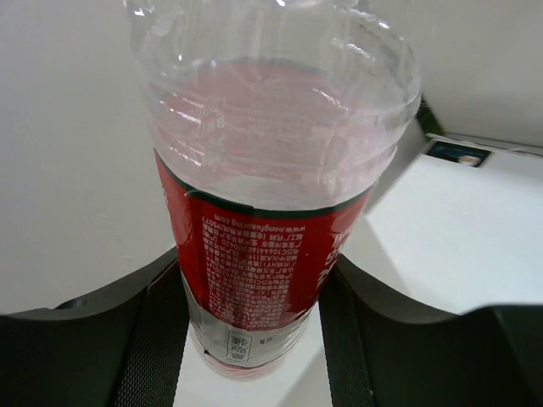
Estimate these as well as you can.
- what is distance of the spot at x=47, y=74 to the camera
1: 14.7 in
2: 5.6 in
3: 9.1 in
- 1
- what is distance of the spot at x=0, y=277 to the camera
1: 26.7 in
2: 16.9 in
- 2
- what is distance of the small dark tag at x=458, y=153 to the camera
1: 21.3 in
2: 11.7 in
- 1
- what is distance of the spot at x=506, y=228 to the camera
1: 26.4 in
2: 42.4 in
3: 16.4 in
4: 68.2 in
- 3
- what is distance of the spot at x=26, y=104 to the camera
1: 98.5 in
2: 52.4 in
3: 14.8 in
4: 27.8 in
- 3
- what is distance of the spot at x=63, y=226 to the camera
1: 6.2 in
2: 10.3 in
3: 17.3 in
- 3
